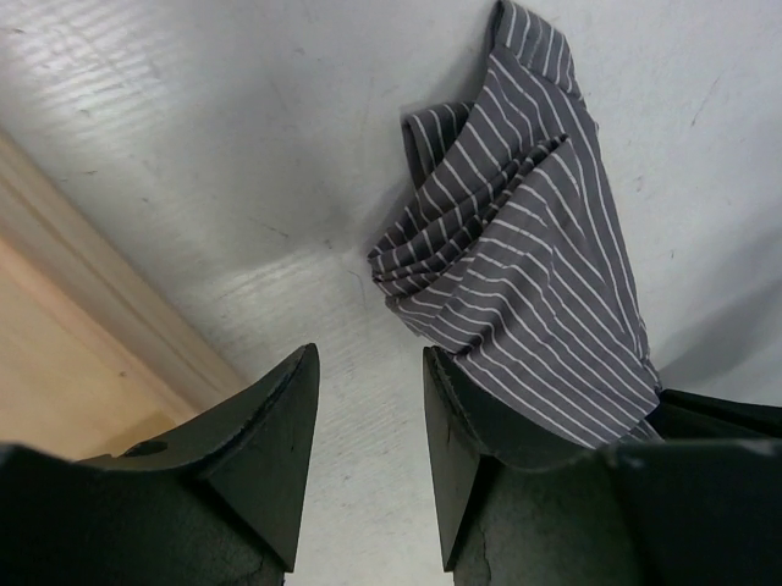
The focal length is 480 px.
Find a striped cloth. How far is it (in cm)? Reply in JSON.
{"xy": [501, 265], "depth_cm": 18.5}
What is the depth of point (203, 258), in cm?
17.3
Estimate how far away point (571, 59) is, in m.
0.180
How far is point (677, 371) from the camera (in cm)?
30.6
